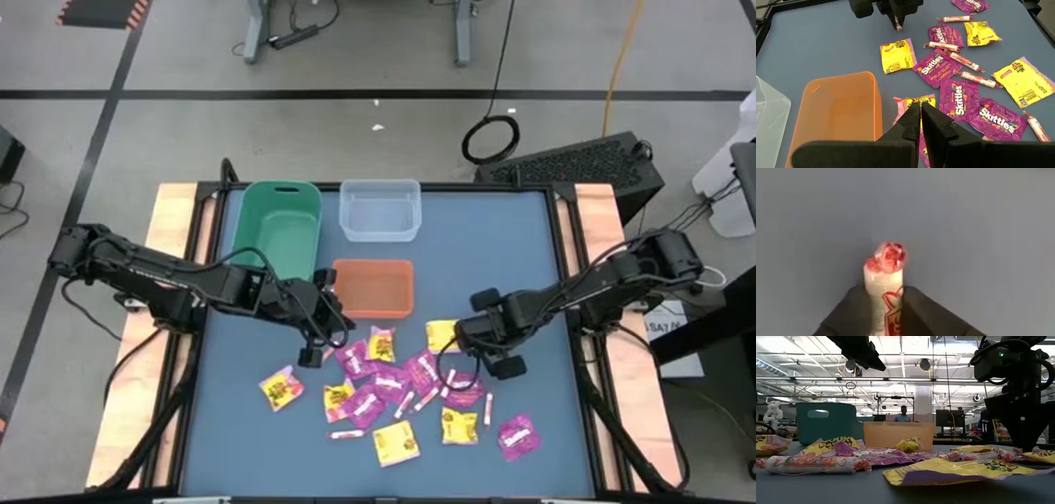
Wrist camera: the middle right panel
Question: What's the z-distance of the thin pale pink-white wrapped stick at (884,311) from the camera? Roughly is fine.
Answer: about 10 centimetres

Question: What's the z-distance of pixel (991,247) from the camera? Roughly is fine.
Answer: about 11 centimetres

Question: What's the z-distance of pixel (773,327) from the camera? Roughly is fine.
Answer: about 11 centimetres

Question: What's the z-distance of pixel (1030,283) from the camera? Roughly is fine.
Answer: about 12 centimetres

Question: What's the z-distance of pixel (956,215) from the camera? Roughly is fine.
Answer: about 11 centimetres

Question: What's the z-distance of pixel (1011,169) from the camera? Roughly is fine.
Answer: about 11 centimetres

